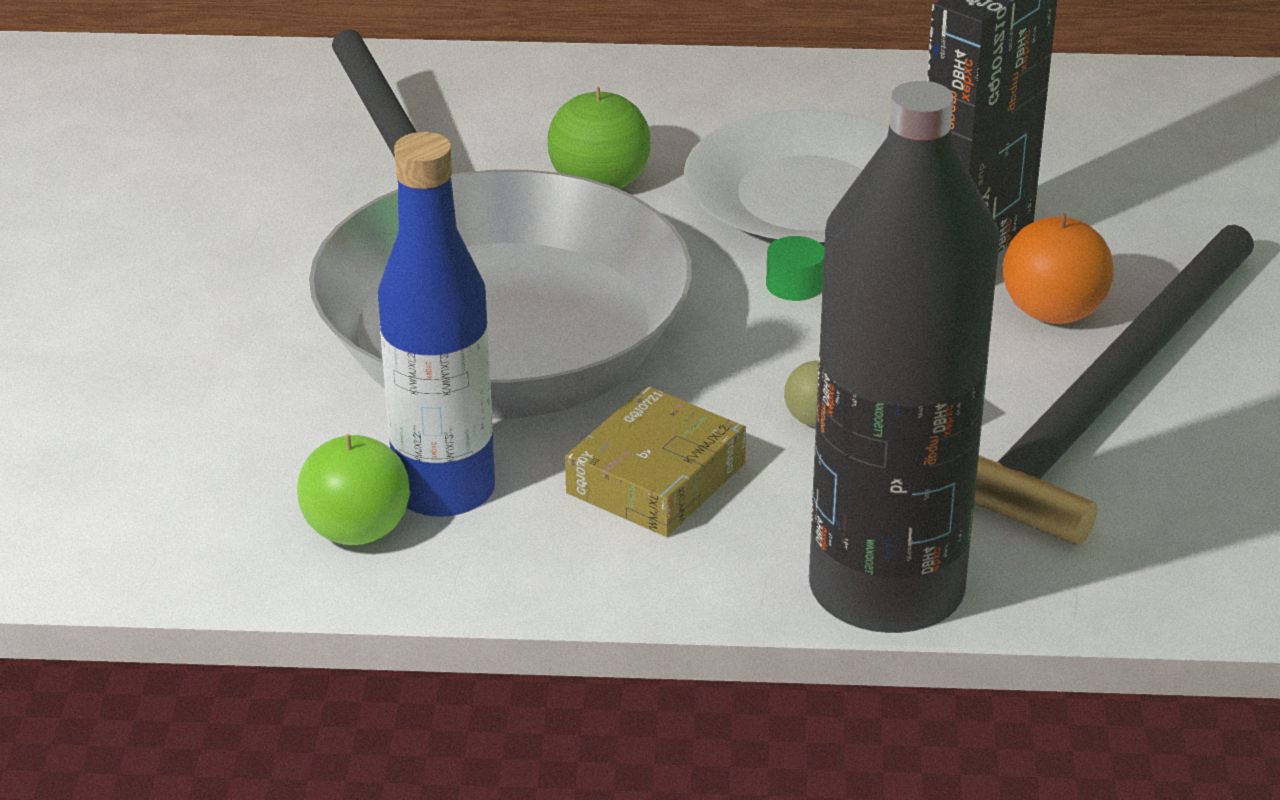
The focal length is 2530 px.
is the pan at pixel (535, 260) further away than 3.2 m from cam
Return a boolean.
False
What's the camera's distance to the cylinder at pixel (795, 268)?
1.62 m
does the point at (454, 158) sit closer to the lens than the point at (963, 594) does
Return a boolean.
False
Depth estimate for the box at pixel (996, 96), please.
1.59 m
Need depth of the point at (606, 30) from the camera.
2.00 m
